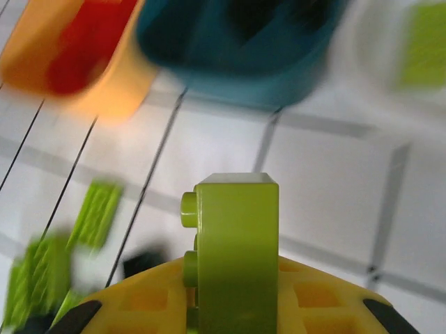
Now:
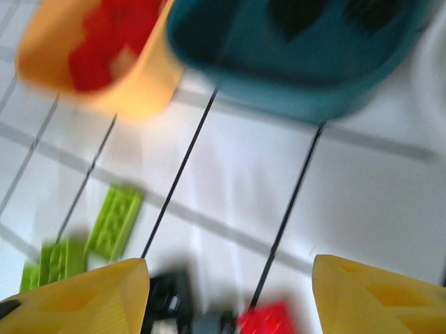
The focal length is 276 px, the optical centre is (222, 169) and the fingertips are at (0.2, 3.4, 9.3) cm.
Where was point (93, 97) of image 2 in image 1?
[70, 99]
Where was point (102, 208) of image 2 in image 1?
[85, 201]
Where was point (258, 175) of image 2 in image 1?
[224, 163]
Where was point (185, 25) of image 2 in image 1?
[153, 27]
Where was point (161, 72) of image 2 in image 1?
[132, 75]
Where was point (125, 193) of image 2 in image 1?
[105, 186]
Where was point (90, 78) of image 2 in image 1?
[67, 84]
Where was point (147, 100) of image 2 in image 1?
[120, 102]
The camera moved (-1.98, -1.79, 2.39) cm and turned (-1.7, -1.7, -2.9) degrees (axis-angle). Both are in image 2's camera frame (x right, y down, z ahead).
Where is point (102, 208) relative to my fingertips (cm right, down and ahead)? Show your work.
Match in image 1: (85, 201)
Lens distortion: small
With the camera's turn undone = (85, 201) rotated by (1.7, 1.7, 2.9) degrees = (94, 186)
Shift in y = 186 − 208 = -22 px
Pixels from centre = 186 − 169 = 17 px
Depth = (focal length × move down − pixels from centre × move ahead) ÷ shift = (276 × (-1.79) − 17 × 2.39) ÷ (-22) = (-494.04 − 40.63) ÷ (-22) = -534.67 ÷ (-22) = 24.3 cm
Right of the camera = (x − centre x) × depth ÷ focal length = (102 − 222) × 24.3 ÷ 276 = -10.6 cm
Down from the camera = (y − centre y) × depth ÷ focal length = (208 − 169) × 24.3 ÷ 276 = 3.4 cm
From the fingertips = (right, down, depth) − fingertips = (-10.6, 3.4, 24.3) − (0.2, 3.4, 9.3) = (-10.8, 0.0, 15.0) cm
Between the fingers? no
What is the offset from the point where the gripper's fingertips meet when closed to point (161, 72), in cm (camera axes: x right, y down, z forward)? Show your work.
Match in image 1: (132, 75)
Lens distortion: small
With the camera's turn undone = (132, 75) rotated by (1.7, 1.7, 2.9) degrees = (145, 62)
Shift in x = 145 − 161 = -16 px
Pixels from centre = 145 − 222 = -77 px
Depth = (focal length × move right − pixels from centre × move ahead) ÷ shift = (276 × (-1.98) − (-77) × 2.39) ÷ (-16) = (-546.48 − (-184.03)) ÷ (-16) = -362.45 ÷ (-16) = 22.7 cm
Right of the camera = (x − centre x) × depth ÷ focal length = (161 − 222) × 22.7 ÷ 276 = -5.0 cm
Down from the camera = (y − centre y) × depth ÷ focal length = (72 − 169) × 22.7 ÷ 276 = -8.0 cm
From the fingertips = (right, down, depth) − fingertips = (-5.0, -8.0, 22.7) − (0.2, 3.4, 9.3) = (-5.2, -11.4, 13.4) cm
Between the fingers? no
